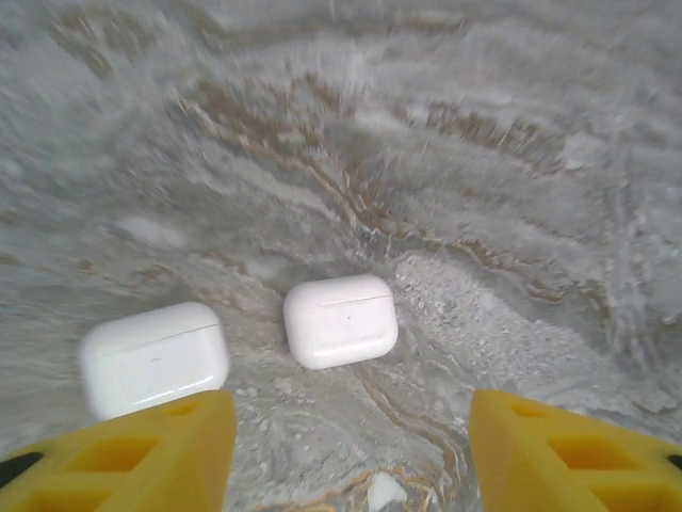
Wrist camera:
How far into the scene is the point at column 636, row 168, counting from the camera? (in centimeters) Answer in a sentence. Relative to the camera, the point at column 636, row 168 sits at a depth of 34.7 centimeters.
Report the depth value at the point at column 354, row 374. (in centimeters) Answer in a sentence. The point at column 354, row 374 has a depth from the camera of 22.6 centimeters.
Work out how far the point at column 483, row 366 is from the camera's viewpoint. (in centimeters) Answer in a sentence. In camera coordinates, the point at column 483, row 366 has a depth of 25.2 centimeters.
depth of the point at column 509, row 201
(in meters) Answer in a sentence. Along the camera's viewing axis, the point at column 509, row 201 is 0.294 meters out.
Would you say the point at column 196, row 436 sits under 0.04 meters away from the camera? no
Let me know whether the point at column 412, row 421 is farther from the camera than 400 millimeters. no
